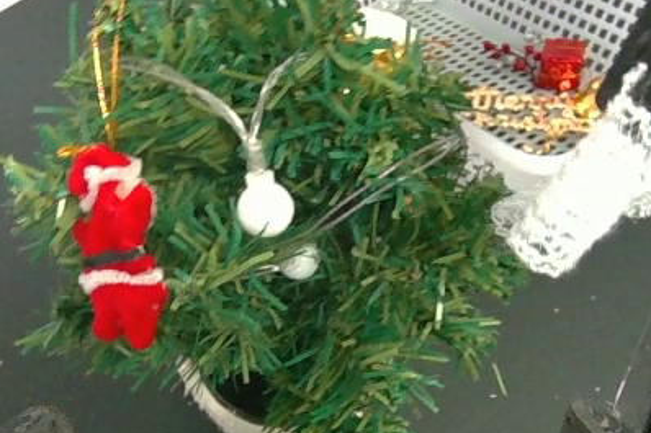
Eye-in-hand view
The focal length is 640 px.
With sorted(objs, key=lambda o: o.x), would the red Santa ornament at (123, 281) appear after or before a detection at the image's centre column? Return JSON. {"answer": "before"}
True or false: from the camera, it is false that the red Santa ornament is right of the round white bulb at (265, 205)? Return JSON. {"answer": "true"}
